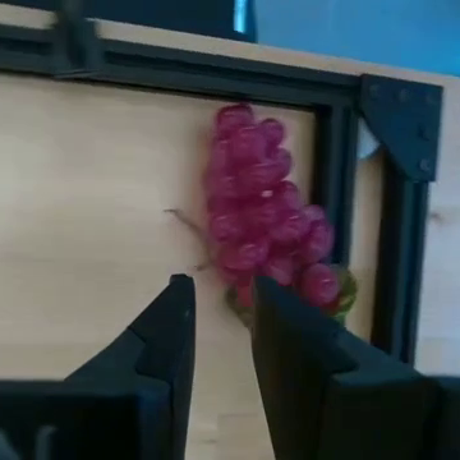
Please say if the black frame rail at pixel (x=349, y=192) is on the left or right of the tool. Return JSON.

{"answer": "right"}

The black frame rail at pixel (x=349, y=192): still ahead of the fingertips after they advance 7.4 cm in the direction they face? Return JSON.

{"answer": true}

